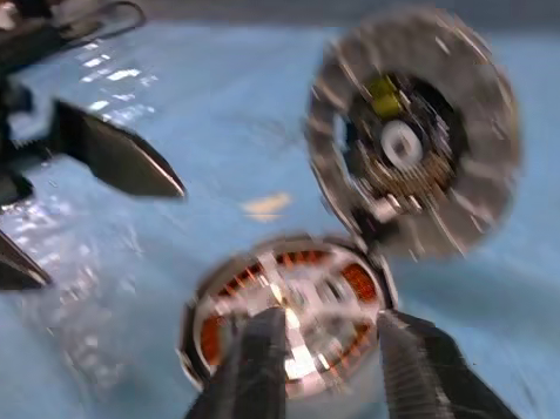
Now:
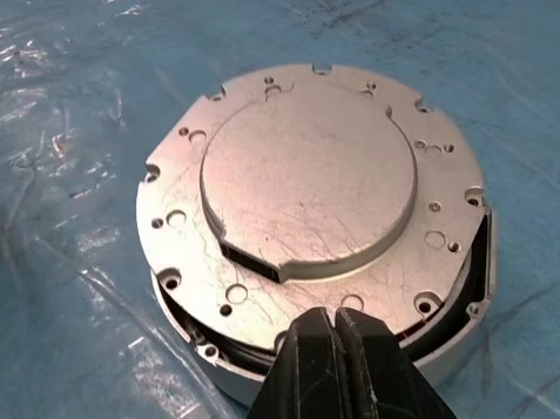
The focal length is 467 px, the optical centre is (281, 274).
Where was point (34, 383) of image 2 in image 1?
out of view
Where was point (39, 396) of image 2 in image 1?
out of view
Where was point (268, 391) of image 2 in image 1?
on the gripper
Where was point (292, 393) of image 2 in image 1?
on the gripper
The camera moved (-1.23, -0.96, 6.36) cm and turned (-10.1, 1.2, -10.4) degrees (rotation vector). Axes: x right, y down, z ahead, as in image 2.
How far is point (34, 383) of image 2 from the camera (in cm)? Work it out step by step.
Same point in image 1: out of view, so can't triangulate
Depth ≈ 14.7 cm
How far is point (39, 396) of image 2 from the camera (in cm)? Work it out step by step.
Same point in image 1: out of view, so can't triangulate
Depth ≈ 14.4 cm
